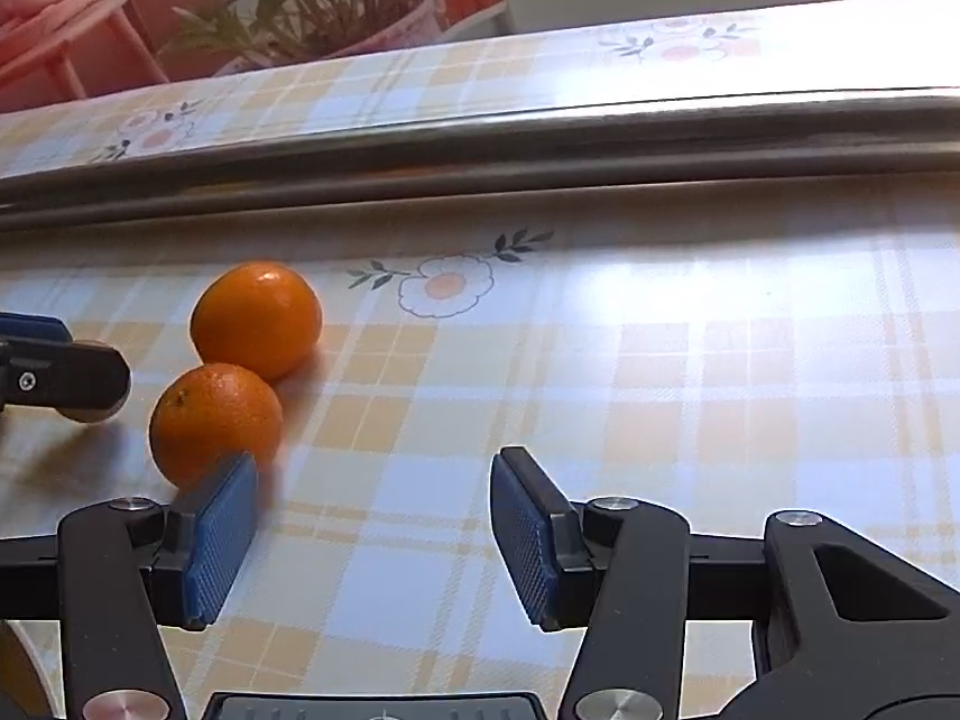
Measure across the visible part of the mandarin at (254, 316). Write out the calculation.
Physical size ≈ 3.8 cm
Edge pixels: (200, 299), (318, 336)
Size in pixels = √((318 - 200)² + (336 - 299)²) = 124 px
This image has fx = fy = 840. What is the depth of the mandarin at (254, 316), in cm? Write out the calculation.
Depth = focal length · physical size / size in pixels = 840 · 3.8 / 124 = 25.7 cm
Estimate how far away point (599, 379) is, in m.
0.218
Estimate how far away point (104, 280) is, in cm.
33.9
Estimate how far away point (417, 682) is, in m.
0.168
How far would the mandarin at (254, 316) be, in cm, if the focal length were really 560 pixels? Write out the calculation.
Depth = focal length · physical size / size in pixels = 560 · 3.8 / 124 = 17.2 cm
